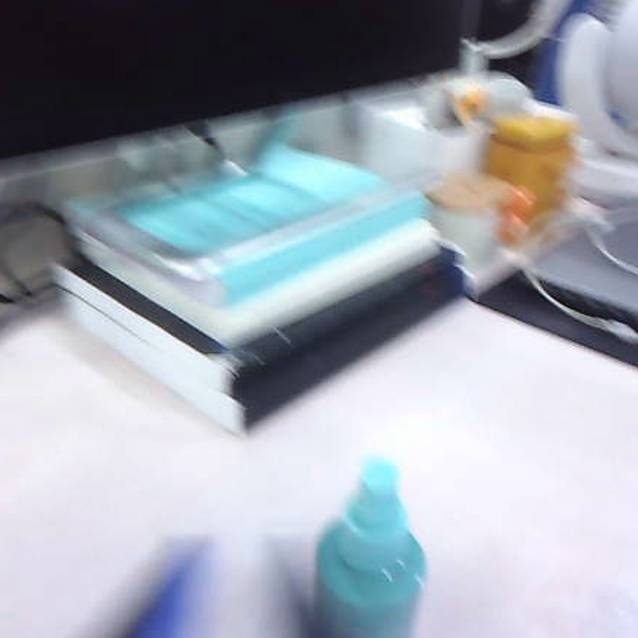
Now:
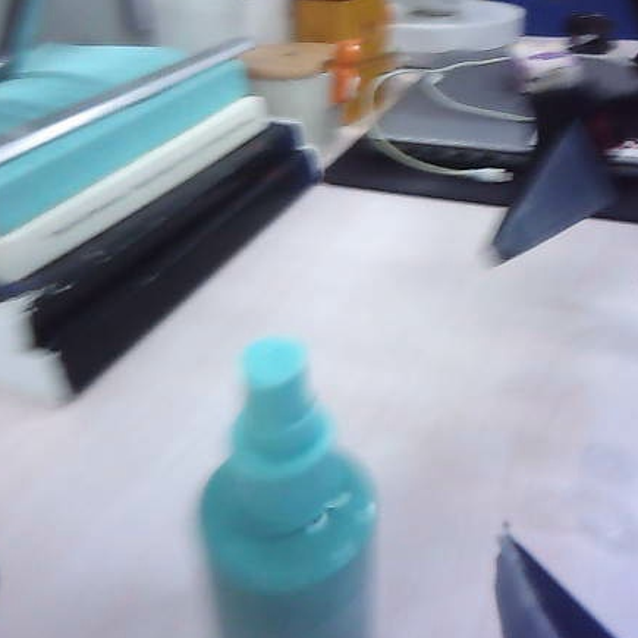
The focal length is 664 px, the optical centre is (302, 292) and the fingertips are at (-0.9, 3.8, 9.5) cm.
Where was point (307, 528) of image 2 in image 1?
[376, 576]
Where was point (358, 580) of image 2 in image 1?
[404, 617]
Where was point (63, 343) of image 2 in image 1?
[249, 401]
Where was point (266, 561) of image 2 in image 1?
[349, 586]
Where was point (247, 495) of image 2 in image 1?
[345, 544]
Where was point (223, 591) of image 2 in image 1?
[324, 593]
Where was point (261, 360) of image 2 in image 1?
[371, 468]
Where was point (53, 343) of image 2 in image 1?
[243, 399]
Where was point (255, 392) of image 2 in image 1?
[363, 486]
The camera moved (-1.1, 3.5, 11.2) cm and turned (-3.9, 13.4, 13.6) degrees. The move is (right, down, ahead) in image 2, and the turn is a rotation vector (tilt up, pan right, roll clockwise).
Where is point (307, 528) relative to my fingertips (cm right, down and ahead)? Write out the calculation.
Same point in image 1: (376, 576)
Lens distortion: small
Corrected for the turn = (376, 576) rotated by (3.9, -13.4, -13.6) degrees = (279, 516)
Disparity in x = 279 - 307 = -28 px
Pixels from centre = 279 - 302 = -23 px
Depth = (focal length * move right - pixels from centre * move ahead) / disparity = (664 * (-1.1) - (-23) * 11.2) / (-28) = (-730.4 - (-257.6)) / (-28) = -472.8 / (-28) = 16.9 cm
Right of the camera = (x - centre x) * depth / focal length = (307 - 302) * 16.9 / 664 = 0.1 cm
Down from the camera = (y - centre y) * depth / focal length = (528 - 292) * 16.9 / 664 = 6.0 cm
From the fingertips = (right, down, depth) - fingertips = (0.1, 6.0, 16.9) - (-0.9, 3.8, 9.5) = (1.0, 2.2, 7.4) cm
Between the fingers? no
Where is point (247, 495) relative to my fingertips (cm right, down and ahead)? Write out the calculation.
Same point in image 1: (345, 544)
Lens distortion: small
Corrected for the turn = (345, 544) rotated by (3.9, -13.4, -13.6) degrees = (243, 496)
Disparity in x = 243 - 247 = -4 px, too small to triangulate
Depth: about 15.7 cm
Right of the camera = (x - centre x) * depth / focal length = (247 - 302) * 15.7 / 664 = -1.3 cm
Down from the camera = (y - centre y) * depth / focal length = (495 - 292) * 15.7 / 664 = 4.8 cm
From the fingertips = (right, down, depth) - fingertips = (-1.3, 4.8, 15.7) - (-0.9, 3.8, 9.5) = (-0.4, 1.0, 6.2) cm
Between the fingers? no
